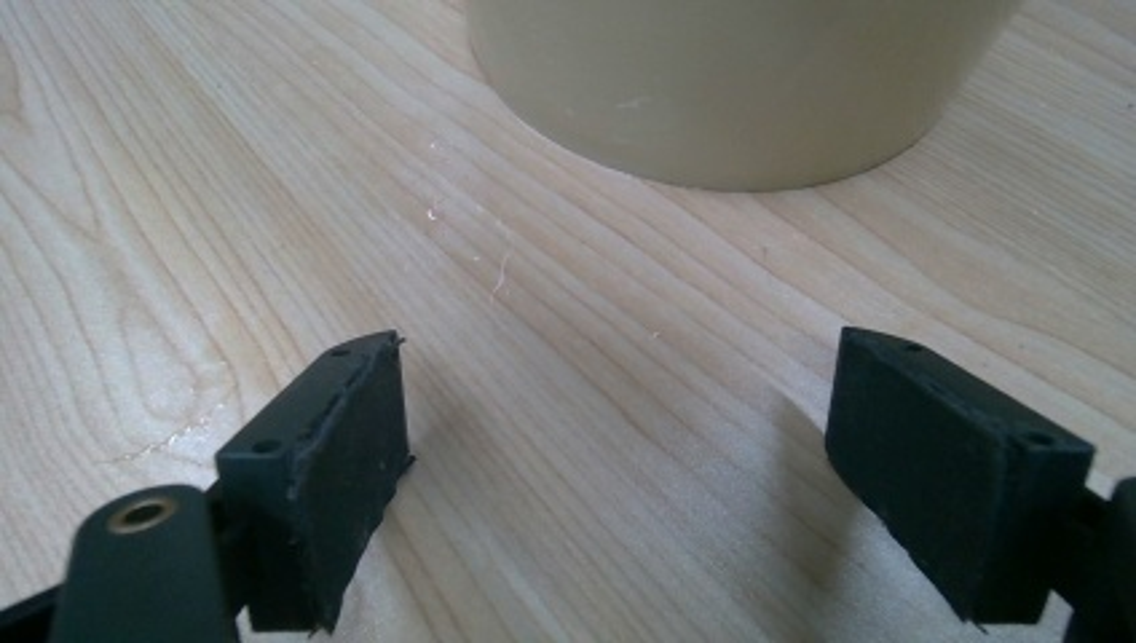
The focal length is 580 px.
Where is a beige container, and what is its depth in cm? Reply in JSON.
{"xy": [727, 95], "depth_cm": 11.1}
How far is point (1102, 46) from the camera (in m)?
0.159
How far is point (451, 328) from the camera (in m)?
0.115
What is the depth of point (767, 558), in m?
0.094
